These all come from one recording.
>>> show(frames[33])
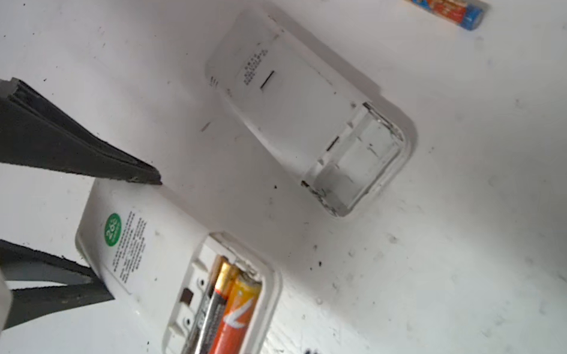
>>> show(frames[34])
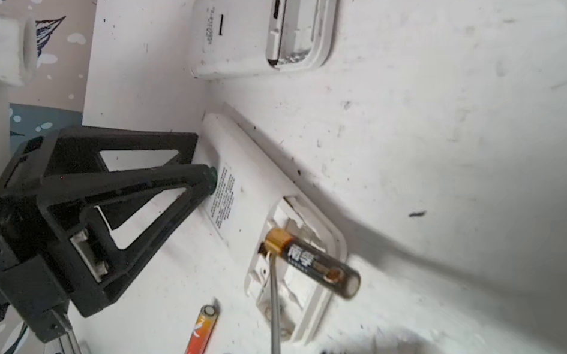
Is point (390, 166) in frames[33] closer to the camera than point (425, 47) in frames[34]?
no
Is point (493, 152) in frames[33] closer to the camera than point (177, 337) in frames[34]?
yes
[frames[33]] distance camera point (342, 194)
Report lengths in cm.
20.5 cm
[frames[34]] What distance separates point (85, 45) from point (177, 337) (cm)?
55.6 cm
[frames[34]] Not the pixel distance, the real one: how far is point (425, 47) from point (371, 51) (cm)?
2.5 cm
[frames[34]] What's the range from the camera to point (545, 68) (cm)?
10.8 cm
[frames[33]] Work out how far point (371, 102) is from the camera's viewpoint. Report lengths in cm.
20.3 cm
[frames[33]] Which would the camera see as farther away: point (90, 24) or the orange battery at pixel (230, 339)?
point (90, 24)
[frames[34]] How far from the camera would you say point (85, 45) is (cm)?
66.6 cm
